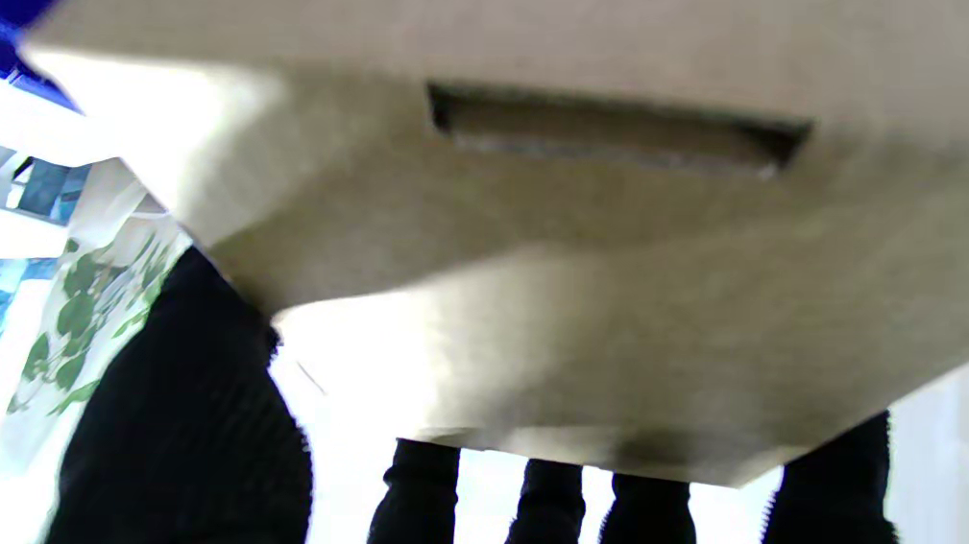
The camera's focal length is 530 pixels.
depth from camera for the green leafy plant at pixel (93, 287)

81.6 centimetres

